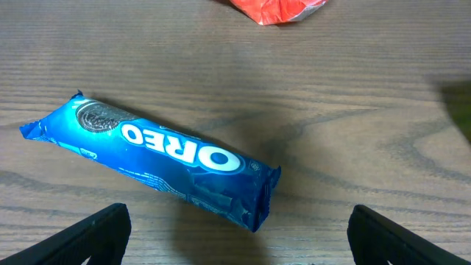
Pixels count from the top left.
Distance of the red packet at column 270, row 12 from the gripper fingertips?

~21.3cm.

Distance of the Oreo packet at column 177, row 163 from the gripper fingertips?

~7.8cm.

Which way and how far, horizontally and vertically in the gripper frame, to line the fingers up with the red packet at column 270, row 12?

Right by 3.4cm, up by 7.6cm.

